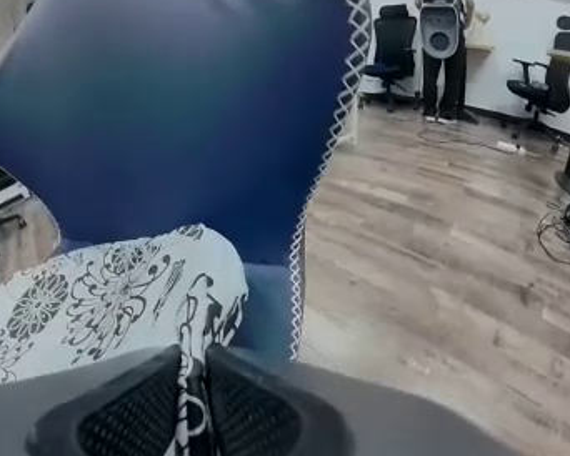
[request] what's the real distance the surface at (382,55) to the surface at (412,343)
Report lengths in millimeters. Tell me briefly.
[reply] The distance is about 2915 millimeters.
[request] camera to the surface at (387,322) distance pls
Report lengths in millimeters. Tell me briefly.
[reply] Estimated at 652 millimeters.
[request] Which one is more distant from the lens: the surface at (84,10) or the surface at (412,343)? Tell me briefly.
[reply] The surface at (412,343) sits farther back.
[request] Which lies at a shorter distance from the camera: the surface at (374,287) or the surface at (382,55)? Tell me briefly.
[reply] Looks like the surface at (374,287).
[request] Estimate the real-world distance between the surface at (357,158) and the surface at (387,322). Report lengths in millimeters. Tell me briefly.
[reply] Roughly 1074 millimeters.
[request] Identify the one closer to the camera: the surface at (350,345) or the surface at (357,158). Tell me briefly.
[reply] The surface at (350,345), it seems.
